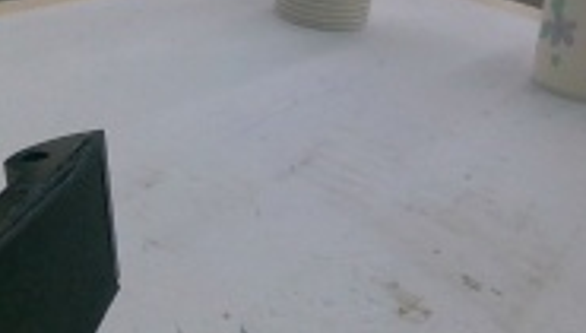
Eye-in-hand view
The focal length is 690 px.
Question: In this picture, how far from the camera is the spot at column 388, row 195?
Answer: About 12.2 in

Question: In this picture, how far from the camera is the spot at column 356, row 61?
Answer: About 17.6 in

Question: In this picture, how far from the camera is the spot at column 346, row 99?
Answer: About 15.5 in

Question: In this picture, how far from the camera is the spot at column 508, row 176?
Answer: About 13.4 in

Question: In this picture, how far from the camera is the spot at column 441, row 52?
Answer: About 19.1 in

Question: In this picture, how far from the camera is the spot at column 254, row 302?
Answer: About 9.4 in

